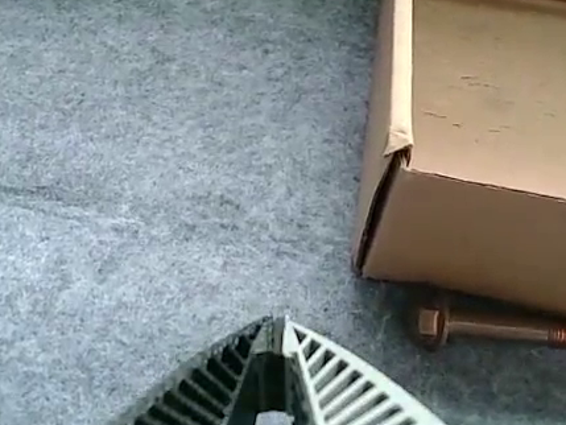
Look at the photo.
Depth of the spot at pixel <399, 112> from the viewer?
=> 14.5 centimeters
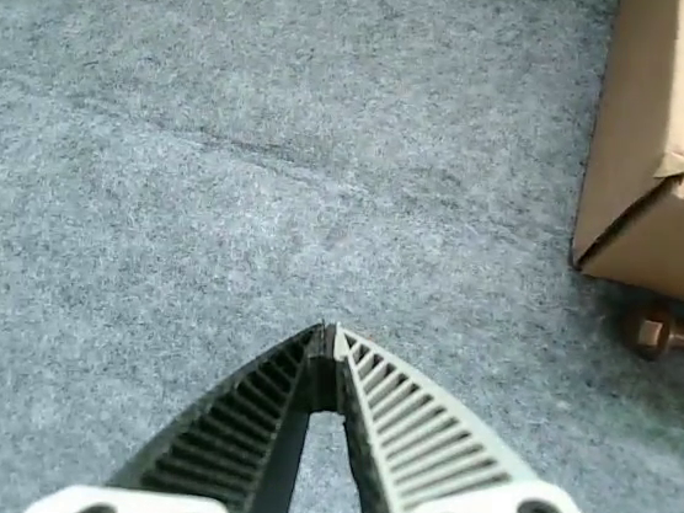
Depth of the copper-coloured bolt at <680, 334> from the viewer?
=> 15.9 centimeters
